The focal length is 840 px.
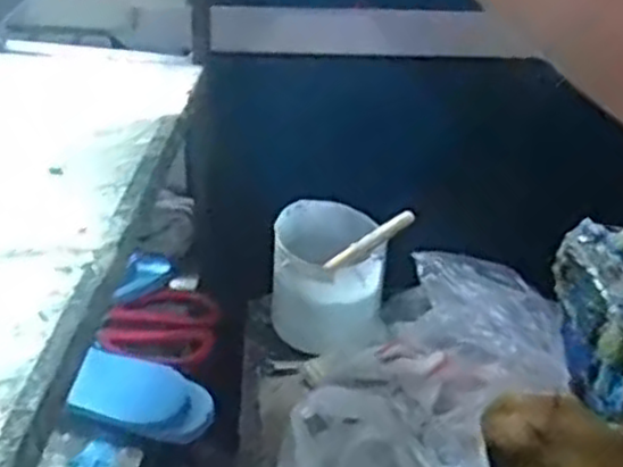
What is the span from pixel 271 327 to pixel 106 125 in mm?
216

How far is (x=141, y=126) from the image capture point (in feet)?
2.020

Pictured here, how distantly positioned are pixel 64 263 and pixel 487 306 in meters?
0.306

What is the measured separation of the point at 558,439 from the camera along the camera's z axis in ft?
1.872

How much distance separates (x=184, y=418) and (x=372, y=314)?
165 millimetres

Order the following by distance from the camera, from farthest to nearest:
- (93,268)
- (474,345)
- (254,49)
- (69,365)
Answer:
(254,49), (474,345), (93,268), (69,365)

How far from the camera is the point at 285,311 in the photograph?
0.681 metres

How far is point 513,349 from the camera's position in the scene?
60.3 centimetres

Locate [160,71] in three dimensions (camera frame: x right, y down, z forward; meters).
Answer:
(-0.126, -0.136, 0.691)

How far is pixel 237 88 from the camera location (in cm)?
76.5

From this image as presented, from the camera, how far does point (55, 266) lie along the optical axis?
1.569 ft

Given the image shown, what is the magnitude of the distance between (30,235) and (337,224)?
0.905 feet

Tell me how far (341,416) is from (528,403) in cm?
12.6

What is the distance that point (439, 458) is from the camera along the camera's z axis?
0.522 metres

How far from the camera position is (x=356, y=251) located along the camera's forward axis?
0.660 metres

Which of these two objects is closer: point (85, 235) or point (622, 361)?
point (622, 361)

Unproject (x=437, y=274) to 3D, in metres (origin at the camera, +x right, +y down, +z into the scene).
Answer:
(0.095, 0.031, 0.655)

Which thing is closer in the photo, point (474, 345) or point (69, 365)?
point (69, 365)

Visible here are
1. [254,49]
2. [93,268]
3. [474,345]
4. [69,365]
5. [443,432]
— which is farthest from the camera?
[254,49]

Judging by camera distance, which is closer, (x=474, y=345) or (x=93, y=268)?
(x=93, y=268)

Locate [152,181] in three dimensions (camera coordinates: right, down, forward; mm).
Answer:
(-107, -35, 558)

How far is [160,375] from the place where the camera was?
2.063 ft

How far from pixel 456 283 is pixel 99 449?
0.948 ft
